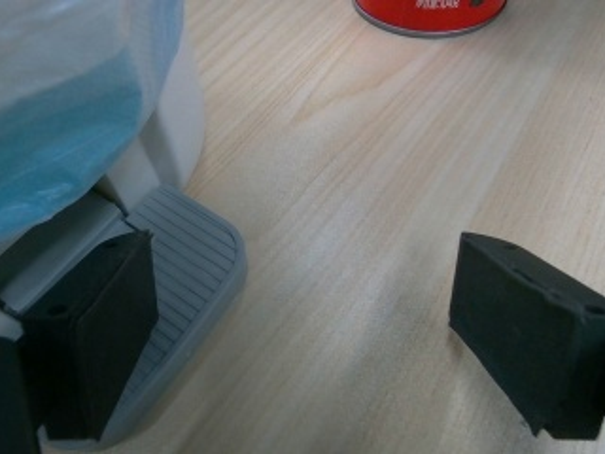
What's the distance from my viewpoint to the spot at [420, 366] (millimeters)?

Roughly 104 mm.

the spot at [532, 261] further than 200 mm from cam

no

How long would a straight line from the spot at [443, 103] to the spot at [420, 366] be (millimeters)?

Somewhere around 98 mm.

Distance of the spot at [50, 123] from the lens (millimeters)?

Looks like 65 mm.

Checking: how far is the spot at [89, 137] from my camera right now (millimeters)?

Around 75 mm.

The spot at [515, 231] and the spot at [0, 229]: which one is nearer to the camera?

Looks like the spot at [0, 229].

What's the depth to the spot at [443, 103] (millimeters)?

The camera is 156 mm from the spot at [443, 103].

